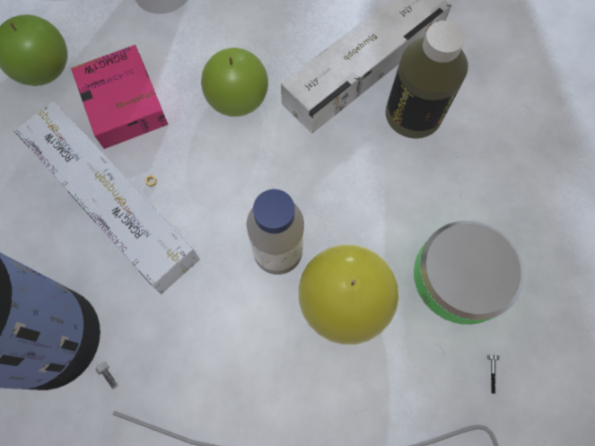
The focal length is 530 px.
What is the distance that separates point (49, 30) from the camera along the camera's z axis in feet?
1.65

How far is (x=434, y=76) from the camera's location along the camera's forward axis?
439 millimetres

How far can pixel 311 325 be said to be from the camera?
42.0 centimetres

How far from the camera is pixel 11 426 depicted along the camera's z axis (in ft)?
1.43

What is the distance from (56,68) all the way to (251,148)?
0.678 ft

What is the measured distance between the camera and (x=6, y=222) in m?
0.49

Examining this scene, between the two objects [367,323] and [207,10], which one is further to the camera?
[207,10]

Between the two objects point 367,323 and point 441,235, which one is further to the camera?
point 441,235

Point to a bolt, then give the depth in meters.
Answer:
[106,374], 0.441 meters

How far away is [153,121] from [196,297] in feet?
0.58

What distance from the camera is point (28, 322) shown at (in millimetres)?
333

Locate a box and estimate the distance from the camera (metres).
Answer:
(359, 58), 0.508 metres

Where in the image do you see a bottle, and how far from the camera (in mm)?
(275,231), 384 mm

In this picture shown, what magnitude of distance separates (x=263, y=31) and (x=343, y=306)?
320 millimetres

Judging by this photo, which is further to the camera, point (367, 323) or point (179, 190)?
point (179, 190)

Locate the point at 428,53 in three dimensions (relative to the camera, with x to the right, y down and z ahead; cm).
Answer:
(10.4, -13.5, 42.8)

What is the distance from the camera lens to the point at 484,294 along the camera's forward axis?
1.439ft

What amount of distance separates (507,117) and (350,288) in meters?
0.26

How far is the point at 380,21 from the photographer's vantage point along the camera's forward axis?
52.3cm

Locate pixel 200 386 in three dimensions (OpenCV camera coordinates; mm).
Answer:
(-82, 138, 446)
